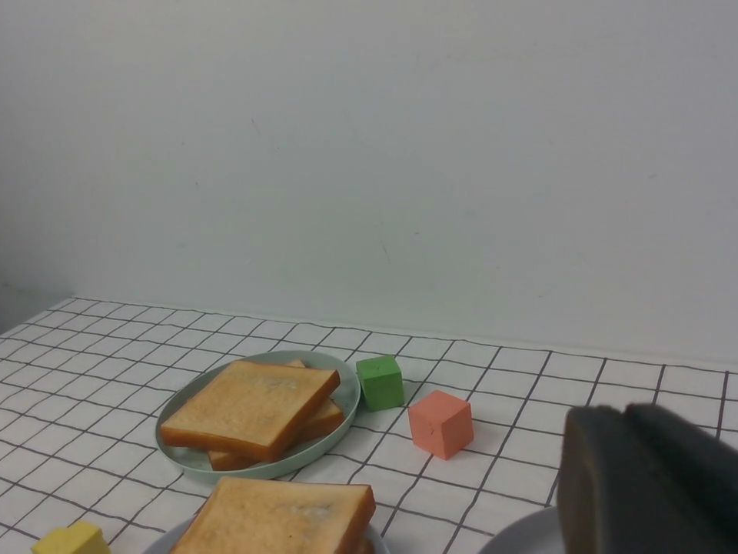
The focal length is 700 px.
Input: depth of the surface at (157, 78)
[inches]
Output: It's roughly 29.9 in from the lens.
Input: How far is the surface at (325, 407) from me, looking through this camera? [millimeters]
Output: 601 mm or so.
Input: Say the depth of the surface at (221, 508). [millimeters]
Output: Depth: 473 mm.
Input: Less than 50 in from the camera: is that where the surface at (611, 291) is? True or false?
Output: True
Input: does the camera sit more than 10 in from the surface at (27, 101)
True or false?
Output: True
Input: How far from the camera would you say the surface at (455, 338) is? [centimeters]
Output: Estimated at 72.1 cm.
